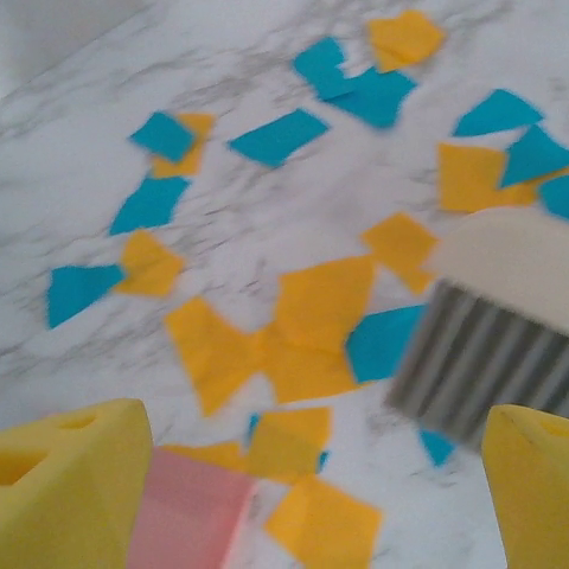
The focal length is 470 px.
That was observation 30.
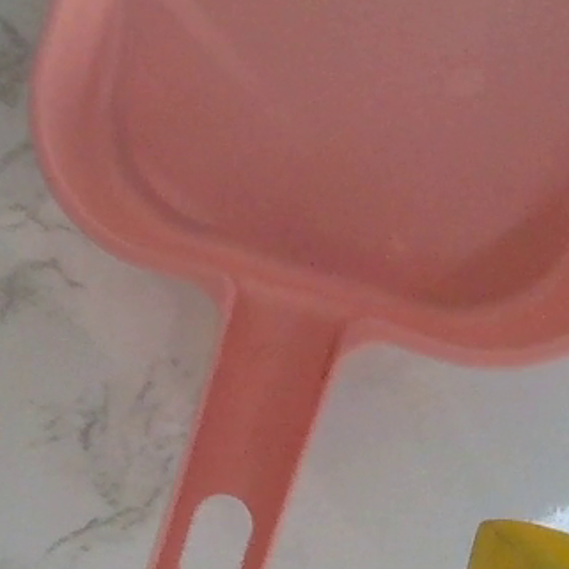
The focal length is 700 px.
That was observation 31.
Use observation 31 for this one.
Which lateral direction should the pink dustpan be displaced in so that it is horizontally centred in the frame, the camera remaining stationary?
Left
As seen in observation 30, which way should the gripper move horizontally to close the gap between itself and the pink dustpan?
Left
